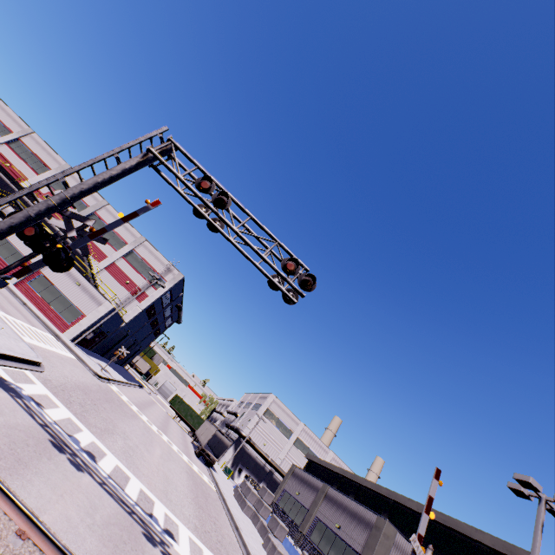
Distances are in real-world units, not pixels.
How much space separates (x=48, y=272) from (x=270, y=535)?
31903 mm

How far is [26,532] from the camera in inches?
191

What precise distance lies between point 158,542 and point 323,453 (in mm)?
53676

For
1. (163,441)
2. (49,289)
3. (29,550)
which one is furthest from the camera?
(49,289)

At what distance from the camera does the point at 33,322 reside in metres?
22.1

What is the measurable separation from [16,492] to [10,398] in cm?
456

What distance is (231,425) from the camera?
182ft

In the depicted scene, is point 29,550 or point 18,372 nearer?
point 29,550

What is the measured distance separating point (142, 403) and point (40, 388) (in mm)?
27513

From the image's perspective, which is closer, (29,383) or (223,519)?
(29,383)

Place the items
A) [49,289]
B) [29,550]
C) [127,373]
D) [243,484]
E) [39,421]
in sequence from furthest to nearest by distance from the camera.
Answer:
[127,373]
[243,484]
[49,289]
[39,421]
[29,550]

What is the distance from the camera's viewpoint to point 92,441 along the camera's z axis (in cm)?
1152

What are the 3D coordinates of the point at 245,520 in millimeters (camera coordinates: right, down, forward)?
(-2709, 20818, 23750)

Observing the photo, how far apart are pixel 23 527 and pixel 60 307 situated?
2957 centimetres

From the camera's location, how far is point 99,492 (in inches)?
338

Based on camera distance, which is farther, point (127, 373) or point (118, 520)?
point (127, 373)

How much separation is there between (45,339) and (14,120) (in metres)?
42.4

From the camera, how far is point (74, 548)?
5.87 meters

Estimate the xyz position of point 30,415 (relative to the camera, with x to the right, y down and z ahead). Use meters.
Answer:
(-8.09, 4.54, 9.10)

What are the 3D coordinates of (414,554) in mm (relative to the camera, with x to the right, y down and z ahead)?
(4668, 9470, 9484)

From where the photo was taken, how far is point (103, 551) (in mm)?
6523

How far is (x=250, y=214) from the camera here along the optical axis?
1031 centimetres

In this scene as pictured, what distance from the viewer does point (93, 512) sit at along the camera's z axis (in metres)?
7.46
